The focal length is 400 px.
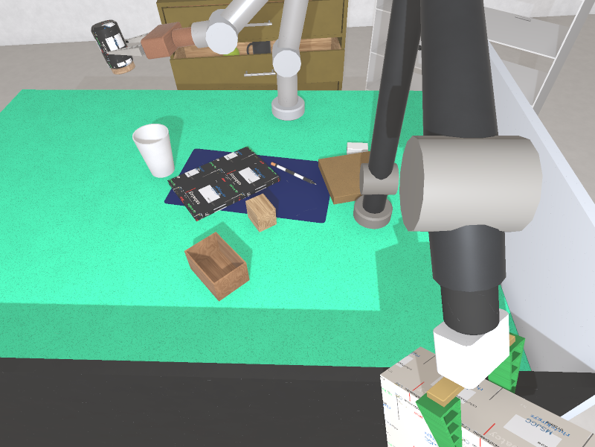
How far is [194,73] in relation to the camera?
1736mm

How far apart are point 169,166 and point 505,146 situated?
2.940 ft

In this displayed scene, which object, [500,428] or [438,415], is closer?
[438,415]

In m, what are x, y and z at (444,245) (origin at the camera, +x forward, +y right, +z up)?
(0.275, 0.101, -0.015)

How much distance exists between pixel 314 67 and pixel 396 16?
1.24 meters

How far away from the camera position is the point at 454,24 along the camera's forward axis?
0.996ft

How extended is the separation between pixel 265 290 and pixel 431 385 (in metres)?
0.47

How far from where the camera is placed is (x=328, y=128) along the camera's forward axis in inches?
45.71

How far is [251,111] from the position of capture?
1.23 m

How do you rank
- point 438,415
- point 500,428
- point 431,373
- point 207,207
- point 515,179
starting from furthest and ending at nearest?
point 207,207, point 431,373, point 500,428, point 438,415, point 515,179

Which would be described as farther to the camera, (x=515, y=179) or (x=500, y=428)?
(x=500, y=428)

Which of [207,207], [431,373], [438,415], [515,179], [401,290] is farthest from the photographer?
[207,207]

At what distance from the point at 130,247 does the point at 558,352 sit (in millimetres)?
827

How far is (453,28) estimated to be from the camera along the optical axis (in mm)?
303

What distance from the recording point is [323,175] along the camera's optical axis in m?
1.00

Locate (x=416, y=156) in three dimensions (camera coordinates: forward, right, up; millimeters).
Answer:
(261, 78, 44)

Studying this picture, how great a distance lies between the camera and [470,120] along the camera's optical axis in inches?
10.52

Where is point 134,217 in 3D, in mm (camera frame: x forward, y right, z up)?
(936, -382, 13)

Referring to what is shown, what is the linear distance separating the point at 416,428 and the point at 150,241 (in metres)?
0.69

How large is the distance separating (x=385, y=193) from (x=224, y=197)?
1.258 ft

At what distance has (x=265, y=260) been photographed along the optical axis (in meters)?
0.85

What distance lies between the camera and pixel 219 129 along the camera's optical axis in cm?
116.7
